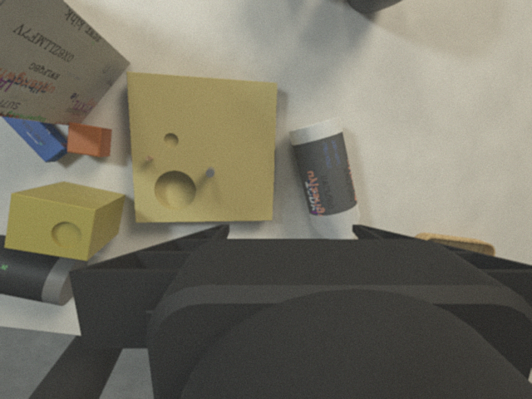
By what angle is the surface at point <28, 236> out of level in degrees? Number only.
0
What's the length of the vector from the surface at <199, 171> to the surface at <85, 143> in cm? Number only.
11
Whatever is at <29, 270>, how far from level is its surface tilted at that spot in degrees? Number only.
31
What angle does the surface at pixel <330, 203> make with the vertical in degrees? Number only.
67
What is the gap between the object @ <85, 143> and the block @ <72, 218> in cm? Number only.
4
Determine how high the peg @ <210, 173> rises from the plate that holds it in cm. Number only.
3
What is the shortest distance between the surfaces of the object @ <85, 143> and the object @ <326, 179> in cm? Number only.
19
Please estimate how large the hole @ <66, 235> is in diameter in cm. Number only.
2
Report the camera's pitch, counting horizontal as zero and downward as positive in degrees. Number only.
75
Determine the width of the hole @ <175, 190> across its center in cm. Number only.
4
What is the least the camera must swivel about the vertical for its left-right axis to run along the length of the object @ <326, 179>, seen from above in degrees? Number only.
74
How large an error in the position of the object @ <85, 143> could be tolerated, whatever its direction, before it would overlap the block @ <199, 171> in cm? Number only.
2
